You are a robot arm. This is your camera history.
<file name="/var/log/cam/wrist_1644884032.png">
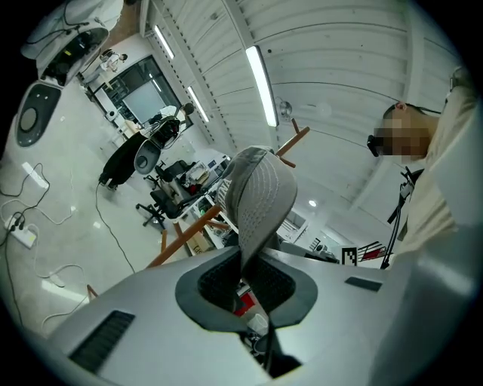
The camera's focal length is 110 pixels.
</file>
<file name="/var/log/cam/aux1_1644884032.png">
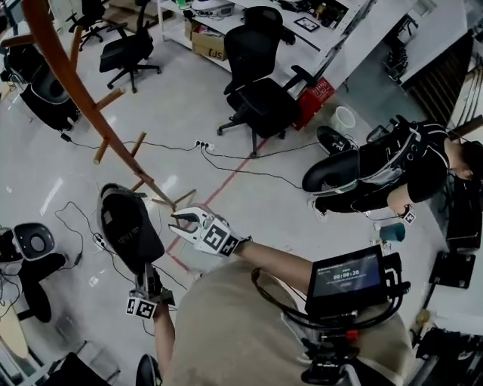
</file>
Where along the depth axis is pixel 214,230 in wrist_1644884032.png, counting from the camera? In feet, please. The estimated depth of pixel 214,230 in wrist_1644884032.png from the camera is 6.9 ft.
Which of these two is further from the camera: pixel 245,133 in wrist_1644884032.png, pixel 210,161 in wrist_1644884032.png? Comparing pixel 210,161 in wrist_1644884032.png and pixel 245,133 in wrist_1644884032.png, the more distant object is pixel 210,161 in wrist_1644884032.png.
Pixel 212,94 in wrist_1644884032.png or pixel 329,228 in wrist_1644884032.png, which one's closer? Between pixel 212,94 in wrist_1644884032.png and pixel 329,228 in wrist_1644884032.png, the nearer to the camera turns out to be pixel 212,94 in wrist_1644884032.png.
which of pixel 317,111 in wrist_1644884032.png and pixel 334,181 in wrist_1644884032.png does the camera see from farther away Of pixel 317,111 in wrist_1644884032.png and pixel 334,181 in wrist_1644884032.png, the camera is farther from pixel 334,181 in wrist_1644884032.png.
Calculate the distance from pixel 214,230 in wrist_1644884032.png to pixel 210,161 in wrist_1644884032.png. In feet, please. The actual distance between pixel 214,230 in wrist_1644884032.png and pixel 210,161 in wrist_1644884032.png is close to 14.3 ft.
